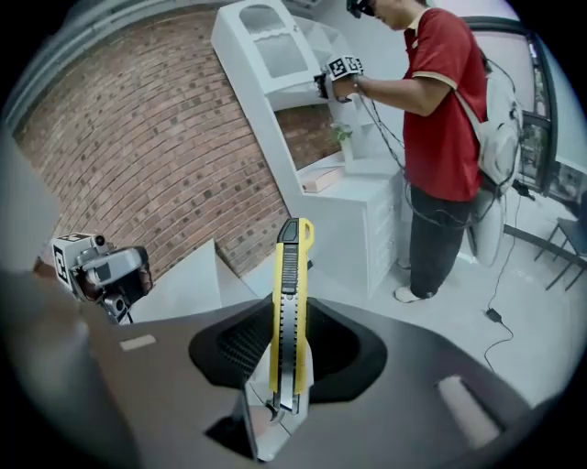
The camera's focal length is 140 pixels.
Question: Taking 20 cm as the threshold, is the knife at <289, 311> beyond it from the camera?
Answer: no

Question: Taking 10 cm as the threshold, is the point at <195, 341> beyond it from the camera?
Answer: no

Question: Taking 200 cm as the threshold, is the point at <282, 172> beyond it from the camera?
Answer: no

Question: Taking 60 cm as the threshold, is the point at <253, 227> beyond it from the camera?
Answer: yes

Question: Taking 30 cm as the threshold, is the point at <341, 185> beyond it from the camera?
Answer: yes

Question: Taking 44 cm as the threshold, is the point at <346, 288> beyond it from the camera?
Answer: yes

